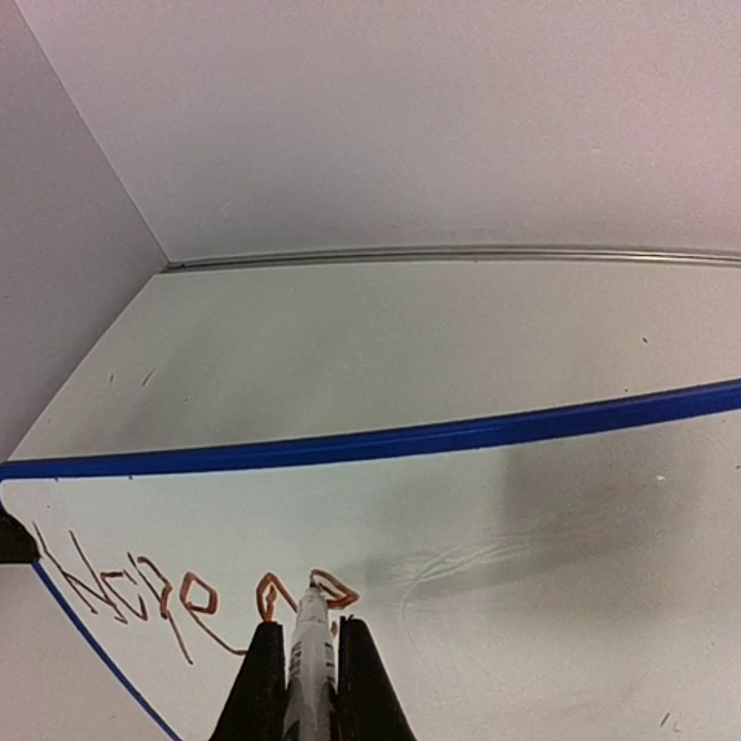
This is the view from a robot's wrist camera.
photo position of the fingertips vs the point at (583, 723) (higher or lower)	higher
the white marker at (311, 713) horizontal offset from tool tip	left by 3 mm
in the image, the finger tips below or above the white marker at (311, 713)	above
